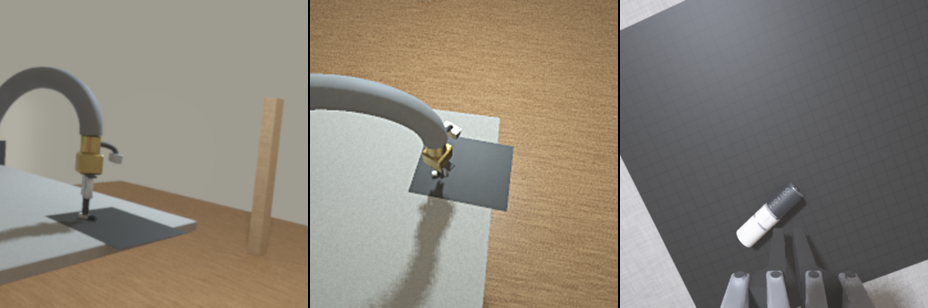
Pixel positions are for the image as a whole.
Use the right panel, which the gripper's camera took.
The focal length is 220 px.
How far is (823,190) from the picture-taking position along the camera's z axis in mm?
155

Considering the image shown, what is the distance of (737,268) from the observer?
0.163 metres

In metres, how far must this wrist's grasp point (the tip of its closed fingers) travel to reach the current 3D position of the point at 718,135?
0.082

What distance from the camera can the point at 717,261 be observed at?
0.162 meters

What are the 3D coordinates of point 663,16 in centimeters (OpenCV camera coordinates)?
(-7.1, -8.8, 14.1)

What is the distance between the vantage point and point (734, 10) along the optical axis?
0.461ft

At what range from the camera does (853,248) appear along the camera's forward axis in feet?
0.525

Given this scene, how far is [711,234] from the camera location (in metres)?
0.159

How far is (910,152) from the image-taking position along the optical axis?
151mm

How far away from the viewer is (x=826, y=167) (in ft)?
0.501

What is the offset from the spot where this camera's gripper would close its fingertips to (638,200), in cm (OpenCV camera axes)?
(-10.6, -2.1, 1.6)

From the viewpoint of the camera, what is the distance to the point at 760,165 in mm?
153

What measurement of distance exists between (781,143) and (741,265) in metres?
0.095

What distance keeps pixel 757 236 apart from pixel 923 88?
0.484 ft

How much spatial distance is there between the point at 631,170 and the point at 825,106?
0.141 m

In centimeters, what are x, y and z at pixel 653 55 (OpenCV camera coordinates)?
(-7.9, -6.4, 14.4)

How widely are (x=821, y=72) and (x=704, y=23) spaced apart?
8.2 cm

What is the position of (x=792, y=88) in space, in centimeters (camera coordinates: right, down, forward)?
(1.3, -4.3, 14.6)

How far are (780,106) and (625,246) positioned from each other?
0.152m

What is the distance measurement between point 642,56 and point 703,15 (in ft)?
0.158
